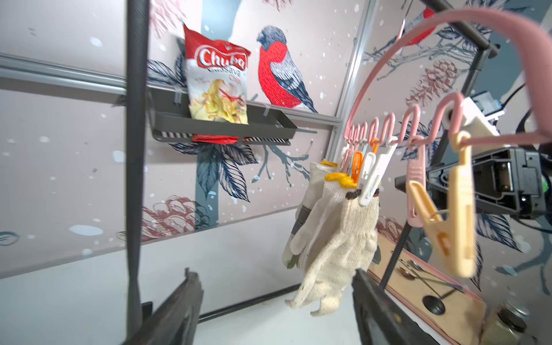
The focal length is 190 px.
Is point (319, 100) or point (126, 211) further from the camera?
point (319, 100)

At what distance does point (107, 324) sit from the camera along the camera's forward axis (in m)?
0.376

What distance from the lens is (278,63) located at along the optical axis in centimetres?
70.0

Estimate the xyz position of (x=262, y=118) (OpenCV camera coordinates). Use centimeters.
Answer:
(-4.2, -16.1, 66.8)

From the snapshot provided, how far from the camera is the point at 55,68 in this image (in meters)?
0.373

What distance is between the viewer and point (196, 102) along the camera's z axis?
481mm

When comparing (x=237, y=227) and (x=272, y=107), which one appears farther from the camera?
(x=237, y=227)

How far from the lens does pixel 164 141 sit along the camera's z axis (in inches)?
16.75

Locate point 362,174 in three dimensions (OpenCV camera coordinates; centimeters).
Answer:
(11.3, 0.8, 25.1)

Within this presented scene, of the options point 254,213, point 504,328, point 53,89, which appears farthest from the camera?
point 254,213

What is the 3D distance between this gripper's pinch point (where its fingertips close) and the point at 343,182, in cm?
19.9

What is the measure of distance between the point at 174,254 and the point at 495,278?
3.163 feet

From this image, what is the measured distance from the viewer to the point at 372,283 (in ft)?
0.269

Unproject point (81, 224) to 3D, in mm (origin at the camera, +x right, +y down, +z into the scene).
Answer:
(-508, 138, 509)

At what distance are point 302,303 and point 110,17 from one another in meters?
0.646

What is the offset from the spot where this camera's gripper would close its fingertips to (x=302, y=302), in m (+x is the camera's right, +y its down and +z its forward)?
(0.038, 0.122, 0.172)

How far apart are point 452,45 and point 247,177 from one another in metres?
0.823

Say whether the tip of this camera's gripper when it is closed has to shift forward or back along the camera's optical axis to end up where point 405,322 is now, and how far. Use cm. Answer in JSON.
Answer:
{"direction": "back", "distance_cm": 3.1}

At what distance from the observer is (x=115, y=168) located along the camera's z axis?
1.707 ft

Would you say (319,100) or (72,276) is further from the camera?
(319,100)

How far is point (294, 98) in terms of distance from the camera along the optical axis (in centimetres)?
79.5

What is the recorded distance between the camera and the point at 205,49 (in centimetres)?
47.2

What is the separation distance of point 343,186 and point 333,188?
0.014 meters

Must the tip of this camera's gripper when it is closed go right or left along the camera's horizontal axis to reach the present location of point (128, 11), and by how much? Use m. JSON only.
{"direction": "left", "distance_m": 0.108}

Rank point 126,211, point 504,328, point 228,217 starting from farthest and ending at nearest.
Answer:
1. point 228,217
2. point 504,328
3. point 126,211

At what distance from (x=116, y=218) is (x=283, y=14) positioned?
787mm

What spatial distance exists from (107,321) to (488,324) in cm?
87.0
